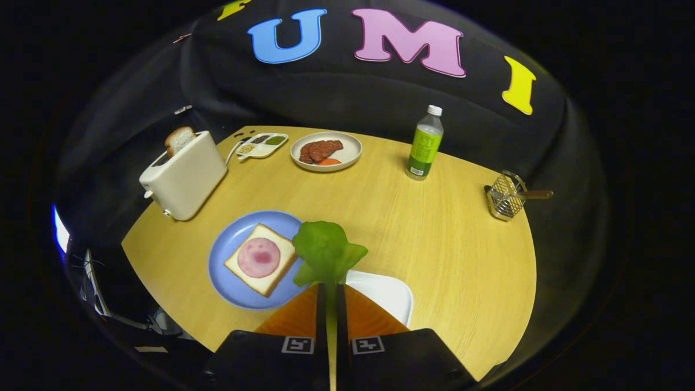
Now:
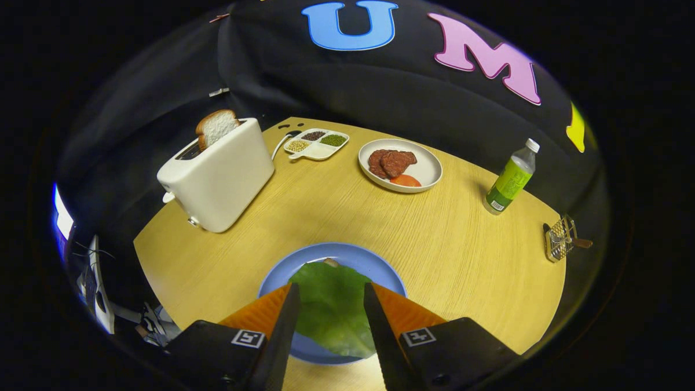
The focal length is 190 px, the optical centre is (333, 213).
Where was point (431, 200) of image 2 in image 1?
[351, 175]
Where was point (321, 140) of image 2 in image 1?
[265, 142]
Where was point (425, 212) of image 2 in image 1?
[344, 185]
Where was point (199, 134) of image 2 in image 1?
[167, 147]
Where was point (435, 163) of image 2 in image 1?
[357, 145]
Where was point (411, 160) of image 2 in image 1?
[336, 146]
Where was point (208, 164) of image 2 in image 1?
[175, 166]
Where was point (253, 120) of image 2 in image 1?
[206, 132]
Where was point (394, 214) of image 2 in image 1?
[316, 189]
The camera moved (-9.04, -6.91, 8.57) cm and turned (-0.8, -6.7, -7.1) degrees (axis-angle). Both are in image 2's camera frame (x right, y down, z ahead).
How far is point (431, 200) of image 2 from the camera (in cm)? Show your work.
Same point in image 1: (351, 175)
Lens distortion: too large to triangulate
Depth ~ 34.7 cm
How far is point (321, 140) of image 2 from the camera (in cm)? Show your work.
Same point in image 1: (265, 142)
Lens distortion: too large to triangulate
Depth ~ 48.0 cm
